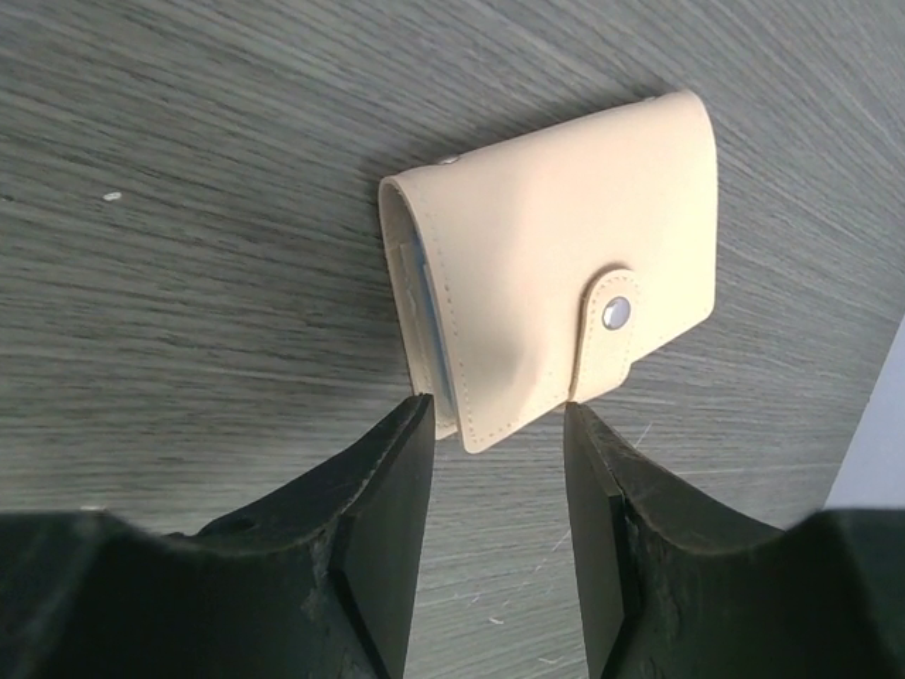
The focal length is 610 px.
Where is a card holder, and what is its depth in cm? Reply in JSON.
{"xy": [549, 232], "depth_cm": 15.6}
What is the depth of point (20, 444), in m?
0.117
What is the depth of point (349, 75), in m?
0.133
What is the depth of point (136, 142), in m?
0.113
